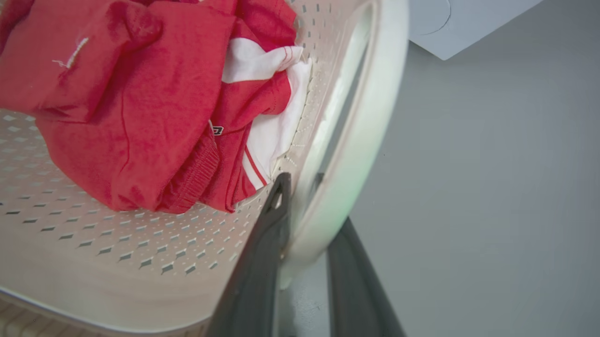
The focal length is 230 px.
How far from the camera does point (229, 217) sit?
21.6 centimetres

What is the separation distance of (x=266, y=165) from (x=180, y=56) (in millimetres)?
119

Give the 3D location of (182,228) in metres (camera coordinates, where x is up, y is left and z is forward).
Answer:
(-0.055, 0.100, 0.201)

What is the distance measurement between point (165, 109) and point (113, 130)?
0.04 metres

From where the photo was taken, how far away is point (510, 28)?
1.507 feet

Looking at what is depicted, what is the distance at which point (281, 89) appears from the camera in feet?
0.72

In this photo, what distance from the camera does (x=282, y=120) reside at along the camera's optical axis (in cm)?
22.7

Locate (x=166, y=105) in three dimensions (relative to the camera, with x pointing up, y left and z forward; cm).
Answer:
(4.9, 10.6, 18.6)

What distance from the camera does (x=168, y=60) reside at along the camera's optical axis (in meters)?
0.19

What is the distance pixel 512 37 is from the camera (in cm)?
45.4

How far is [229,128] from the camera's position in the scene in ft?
0.72

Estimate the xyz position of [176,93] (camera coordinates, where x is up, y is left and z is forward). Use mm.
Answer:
(58, 98, 187)

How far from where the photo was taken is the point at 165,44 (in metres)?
0.19

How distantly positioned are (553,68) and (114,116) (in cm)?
77.1

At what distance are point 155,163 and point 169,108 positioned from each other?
4.5cm

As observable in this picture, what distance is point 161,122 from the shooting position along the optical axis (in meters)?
0.18
